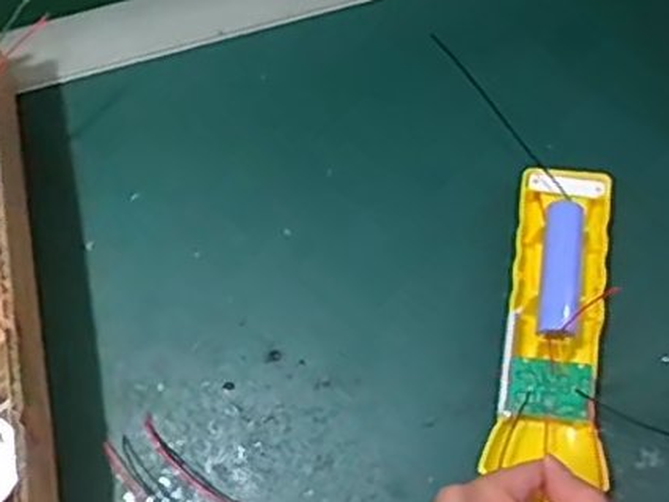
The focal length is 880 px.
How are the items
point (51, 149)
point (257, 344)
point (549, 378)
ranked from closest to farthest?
point (549, 378) → point (257, 344) → point (51, 149)

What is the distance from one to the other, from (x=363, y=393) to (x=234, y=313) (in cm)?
7.6

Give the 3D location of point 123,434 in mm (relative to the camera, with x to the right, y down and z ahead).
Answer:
(-100, 87, 422)

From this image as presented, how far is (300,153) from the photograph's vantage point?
0.468m

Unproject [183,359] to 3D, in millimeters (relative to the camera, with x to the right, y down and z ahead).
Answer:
(-74, 53, 433)

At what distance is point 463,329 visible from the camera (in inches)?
17.06

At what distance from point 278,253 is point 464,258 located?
0.094 metres

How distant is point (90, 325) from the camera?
0.444m

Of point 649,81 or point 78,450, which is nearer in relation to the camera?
point 78,450

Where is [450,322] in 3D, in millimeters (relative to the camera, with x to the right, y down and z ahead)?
(57, 35, 436)

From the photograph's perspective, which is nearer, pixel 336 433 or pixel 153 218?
pixel 336 433

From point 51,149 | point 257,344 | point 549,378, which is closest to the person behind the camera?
point 549,378

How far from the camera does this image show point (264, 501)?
40.7cm

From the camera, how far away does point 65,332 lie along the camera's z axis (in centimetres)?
44.2

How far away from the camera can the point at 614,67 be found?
0.477m

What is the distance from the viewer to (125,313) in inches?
17.54

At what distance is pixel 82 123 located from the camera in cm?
47.9

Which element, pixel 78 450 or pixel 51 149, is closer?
pixel 78 450

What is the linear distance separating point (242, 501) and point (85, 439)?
0.080m

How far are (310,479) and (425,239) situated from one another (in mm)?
132

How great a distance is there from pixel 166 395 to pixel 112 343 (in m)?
0.039

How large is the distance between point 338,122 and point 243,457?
17.9 cm

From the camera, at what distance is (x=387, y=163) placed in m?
0.461
